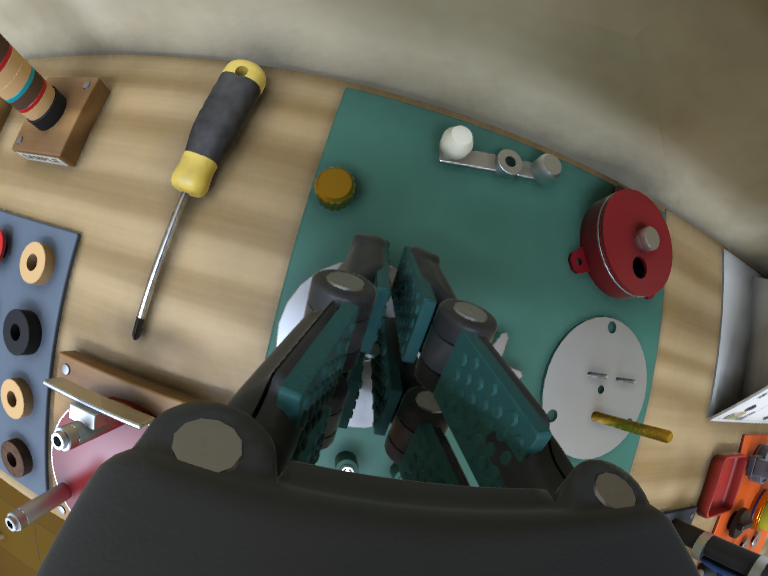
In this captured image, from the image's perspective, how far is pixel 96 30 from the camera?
0.191 metres

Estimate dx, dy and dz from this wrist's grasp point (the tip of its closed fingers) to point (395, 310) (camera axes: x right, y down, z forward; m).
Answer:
(0.005, -0.005, -0.004)

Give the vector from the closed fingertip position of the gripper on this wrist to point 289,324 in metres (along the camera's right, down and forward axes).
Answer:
(-0.041, 0.004, 0.033)

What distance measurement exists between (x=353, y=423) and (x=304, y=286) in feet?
0.218

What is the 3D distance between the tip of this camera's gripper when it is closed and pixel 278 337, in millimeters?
57

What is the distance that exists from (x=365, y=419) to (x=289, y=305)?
0.205ft

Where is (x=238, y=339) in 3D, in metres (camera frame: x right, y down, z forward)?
(-0.092, 0.033, 0.220)

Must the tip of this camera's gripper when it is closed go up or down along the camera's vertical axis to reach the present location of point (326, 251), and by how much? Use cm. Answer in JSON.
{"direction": "up", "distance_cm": 3.5}

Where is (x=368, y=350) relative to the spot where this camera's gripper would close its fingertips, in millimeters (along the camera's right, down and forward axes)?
(-3, 5, -30)

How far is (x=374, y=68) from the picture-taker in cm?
23.2

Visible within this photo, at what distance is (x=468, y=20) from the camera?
0.169 m

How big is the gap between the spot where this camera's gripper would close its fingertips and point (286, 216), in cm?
13.5

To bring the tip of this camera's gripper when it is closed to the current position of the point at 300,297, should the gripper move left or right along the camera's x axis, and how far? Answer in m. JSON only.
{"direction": "left", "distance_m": 0.036}

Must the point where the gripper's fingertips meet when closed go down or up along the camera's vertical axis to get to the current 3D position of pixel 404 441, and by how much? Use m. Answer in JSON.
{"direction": "down", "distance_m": 0.032}

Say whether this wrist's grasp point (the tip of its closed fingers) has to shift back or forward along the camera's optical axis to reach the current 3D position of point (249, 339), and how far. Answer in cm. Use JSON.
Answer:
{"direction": "forward", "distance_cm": 9.3}

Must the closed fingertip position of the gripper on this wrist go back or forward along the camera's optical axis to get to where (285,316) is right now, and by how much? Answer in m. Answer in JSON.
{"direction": "forward", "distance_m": 0.033}

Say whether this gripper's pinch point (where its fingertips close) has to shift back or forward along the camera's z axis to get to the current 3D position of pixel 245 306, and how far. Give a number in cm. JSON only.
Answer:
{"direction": "forward", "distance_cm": 9.5}

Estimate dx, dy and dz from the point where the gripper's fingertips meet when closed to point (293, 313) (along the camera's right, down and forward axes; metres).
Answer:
(-0.039, -0.001, 0.034)

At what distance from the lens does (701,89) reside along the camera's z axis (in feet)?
0.472
